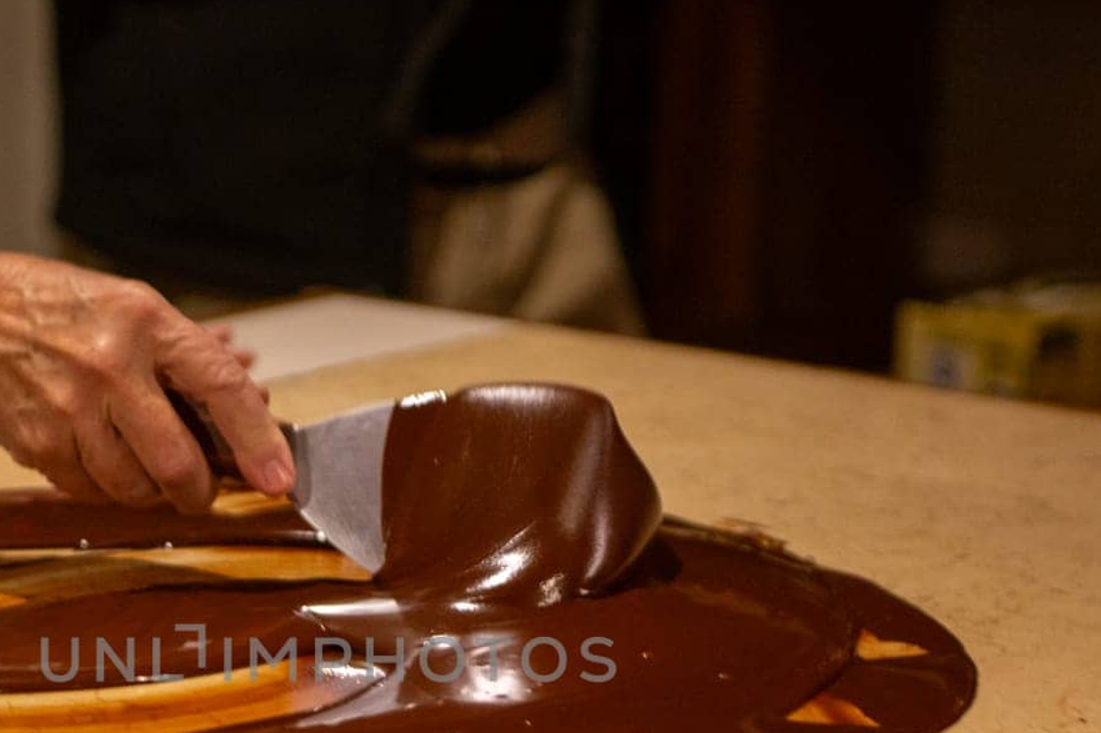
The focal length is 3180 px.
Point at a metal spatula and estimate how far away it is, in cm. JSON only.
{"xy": [324, 471], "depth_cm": 130.0}
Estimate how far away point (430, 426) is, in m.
1.29
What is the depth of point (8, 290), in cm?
128.8
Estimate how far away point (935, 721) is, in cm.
114.2
